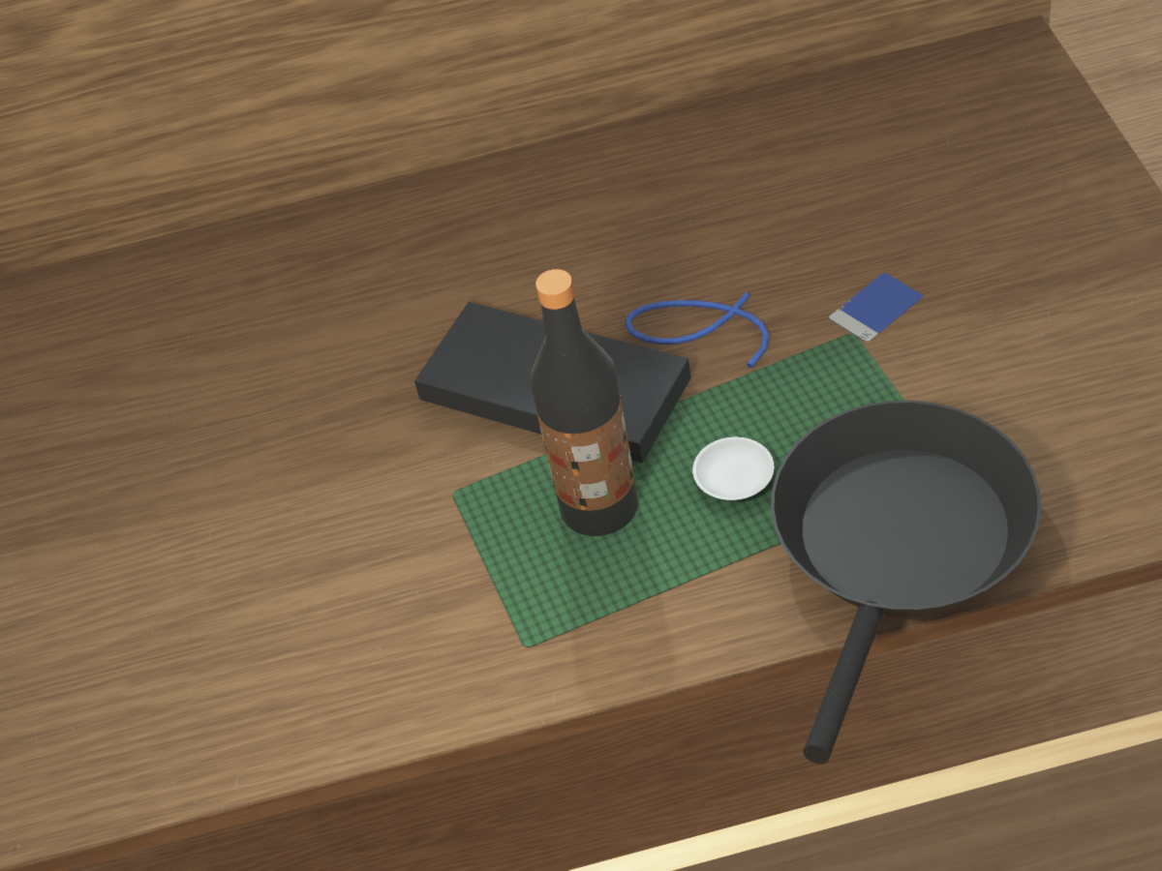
Prompt: What's the camera depth reading for the pan located at <900, 522>? I need it in m.
Response: Estimated at 1.65 m.

Prompt: From where this photo was taken, how far away is the bowl located at <733, 468>? I need it in m.
Response: About 1.72 m.

Prompt: Tell me how far into the scene the bottle located at <581, 417> sits, measured from the camera. I need it in m.
Response: 1.56 m.

